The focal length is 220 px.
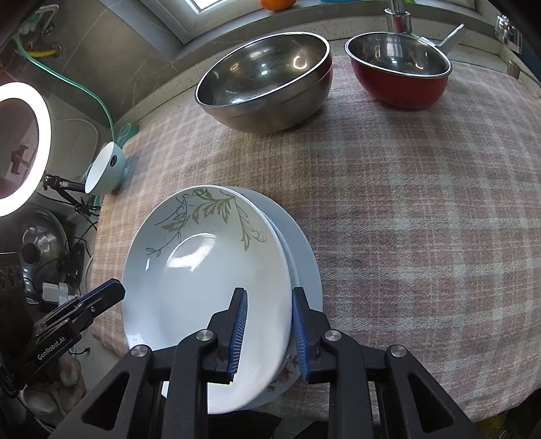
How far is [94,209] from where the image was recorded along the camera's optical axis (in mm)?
396

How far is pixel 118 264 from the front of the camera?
0.928 ft

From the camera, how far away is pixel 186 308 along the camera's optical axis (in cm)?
17.4

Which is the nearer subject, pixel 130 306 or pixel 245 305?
pixel 245 305

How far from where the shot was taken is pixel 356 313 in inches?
5.65

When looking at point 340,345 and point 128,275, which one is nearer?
point 340,345

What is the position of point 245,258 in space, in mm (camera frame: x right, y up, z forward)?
(-19, -29, 161)

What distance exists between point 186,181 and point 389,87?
25.2cm

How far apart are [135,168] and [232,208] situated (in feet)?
0.990

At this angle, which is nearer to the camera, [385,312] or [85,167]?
[385,312]

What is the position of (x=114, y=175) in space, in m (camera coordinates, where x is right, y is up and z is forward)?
(-0.278, 0.086, 0.311)

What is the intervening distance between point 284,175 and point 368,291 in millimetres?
127

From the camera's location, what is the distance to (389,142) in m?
0.174

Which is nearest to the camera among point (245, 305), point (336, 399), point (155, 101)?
point (336, 399)

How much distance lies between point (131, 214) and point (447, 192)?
405 millimetres

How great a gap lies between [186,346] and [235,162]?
0.201 m

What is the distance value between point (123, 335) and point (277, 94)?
361 millimetres

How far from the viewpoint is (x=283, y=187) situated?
7.89 inches

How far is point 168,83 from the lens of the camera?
41.8 centimetres

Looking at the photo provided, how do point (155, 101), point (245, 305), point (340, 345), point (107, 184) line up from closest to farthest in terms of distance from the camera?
point (340, 345), point (245, 305), point (107, 184), point (155, 101)

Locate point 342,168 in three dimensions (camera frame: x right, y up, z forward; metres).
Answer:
(0.064, 0.046, 0.184)

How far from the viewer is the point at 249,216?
0.154 meters

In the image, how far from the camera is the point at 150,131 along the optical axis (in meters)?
0.374
